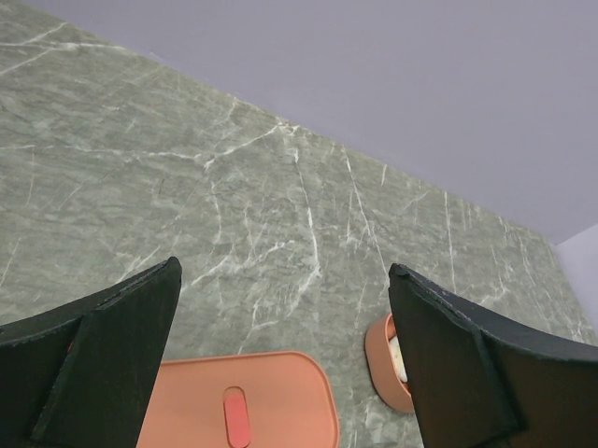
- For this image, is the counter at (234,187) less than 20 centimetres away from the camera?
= no
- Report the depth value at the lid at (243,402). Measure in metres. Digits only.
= 0.302
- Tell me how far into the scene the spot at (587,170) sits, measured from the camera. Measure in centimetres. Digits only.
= 67.8
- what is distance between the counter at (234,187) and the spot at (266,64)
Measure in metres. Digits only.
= 0.196
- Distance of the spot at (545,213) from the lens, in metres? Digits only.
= 0.774
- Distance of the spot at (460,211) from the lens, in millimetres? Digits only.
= 693
